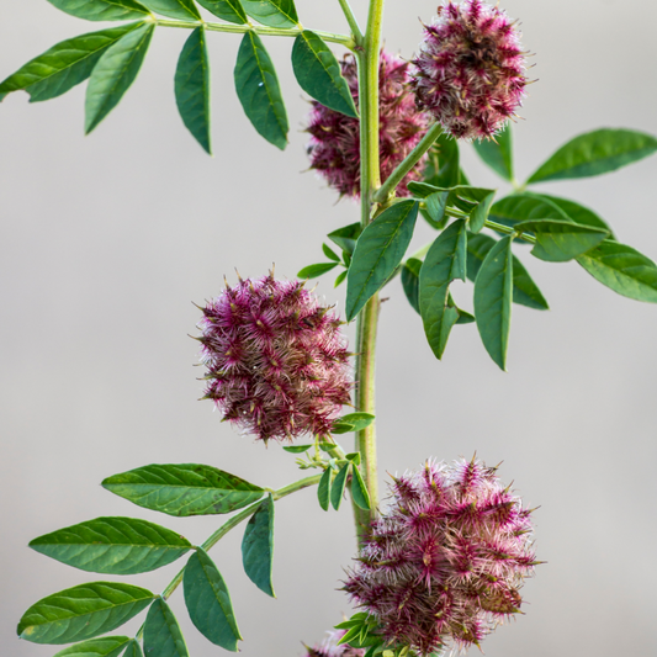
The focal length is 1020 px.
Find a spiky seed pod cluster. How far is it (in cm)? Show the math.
Location: (444, 559)
Edge pixels: (395, 640), (493, 470)
Size in the image = √((493 − 395)² + (640 − 470)²) = 196 px
Real size ≈ 3.3 cm
Distance = focal length × real size ÷ size in the image = 1020 × 3.3 ÷ 196 = 17.2 cm
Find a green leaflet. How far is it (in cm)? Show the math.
Location: (114, 545)
Edge pixels: (30, 545), (190, 546)
Size in the image = √((190 − 30)² + (546 − 545)²) = 160 px
Real size ≈ 2.8 cm
Distance = focal length × real size ÷ size in the image = 1020 × 2.8 ÷ 160 = 17.9 cm
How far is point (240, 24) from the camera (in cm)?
17.6
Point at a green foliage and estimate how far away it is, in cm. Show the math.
Location: (184, 489)
Edge pixels: (102, 483), (261, 494)
Size in the image = √((261 − 102)² + (494 − 483)²) = 159 px
Real size ≈ 2.8 cm
Distance = focal length × real size ÷ size in the image = 1020 × 2.8 ÷ 159 = 18.0 cm
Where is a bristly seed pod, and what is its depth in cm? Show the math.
Location: (275, 359)
Edge pixels: (227, 285), (319, 435)
Size in the image = √((319 − 227)² + (435 − 285)²) = 176 px
Real size ≈ 3.0 cm
Distance = focal length × real size ÷ size in the image = 1020 × 3.0 ÷ 176 = 17.4 cm
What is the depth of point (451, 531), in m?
0.169
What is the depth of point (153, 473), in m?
0.179
